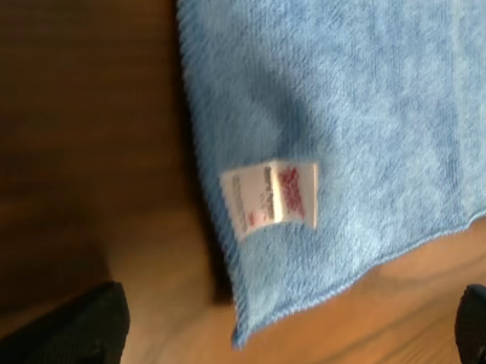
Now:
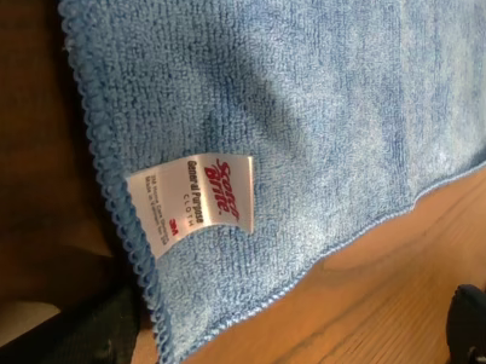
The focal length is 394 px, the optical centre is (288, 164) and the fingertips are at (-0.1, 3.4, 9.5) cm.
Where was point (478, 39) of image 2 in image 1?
out of view
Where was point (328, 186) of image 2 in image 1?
[382, 199]
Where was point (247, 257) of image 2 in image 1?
[309, 253]
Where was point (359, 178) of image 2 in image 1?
[413, 194]
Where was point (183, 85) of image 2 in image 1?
[262, 105]
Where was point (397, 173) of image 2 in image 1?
[450, 193]
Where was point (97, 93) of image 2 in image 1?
[202, 110]
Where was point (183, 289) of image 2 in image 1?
[257, 271]
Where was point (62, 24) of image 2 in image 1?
[182, 60]
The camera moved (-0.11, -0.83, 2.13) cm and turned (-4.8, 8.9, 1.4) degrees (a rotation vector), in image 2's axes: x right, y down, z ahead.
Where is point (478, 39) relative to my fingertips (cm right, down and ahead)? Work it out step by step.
Same point in image 1: out of view, so can't triangulate
Depth by eye ≈ 26.1 cm
Right of the camera = (x - centre x) · depth / focal length = (478 - 288) · 26.1 / 394 = 12.6 cm
Down from the camera = (y - centre y) · depth / focal length = (39 - 164) · 26.1 / 394 = -8.3 cm
From the fingertips = (right, down, depth) - fingertips = (12.6, -8.3, 26.1) - (-0.1, 3.4, 9.5) = (12.7, -11.7, 16.6) cm
Is that point where the fingertips would close? no
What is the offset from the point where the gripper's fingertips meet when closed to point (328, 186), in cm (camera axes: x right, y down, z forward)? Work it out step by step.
Same point in image 1: (382, 199)
Lens distortion: small
Without the rotation = (382, 199) rotated by (4.8, -8.9, -1.4) degrees = (319, 164)
Parallax in y = 164 - 186 = -22 px
Pixels from centre = 164 - 164 = 0 px
Depth = (focal length · move down - pixels from centre · move ahead) / parallax = (394 · (-0.83) - 0 · 2.13) / (-22) = (-327.02 - 0) / (-22) = -327.02 / (-22) = 14.9 cm
Right of the camera = (x - centre x) · depth / focal length = (328 - 288) · 14.9 / 394 = 1.5 cm
Down from the camera = (y - centre y) · depth / focal length = (186 - 164) · 14.9 / 394 = 0.8 cm
From the fingertips = (right, down, depth) - fingertips = (1.5, 0.8, 14.9) - (-0.1, 3.4, 9.5) = (1.6, -2.6, 5.4) cm
Is that point where the fingertips would close? no
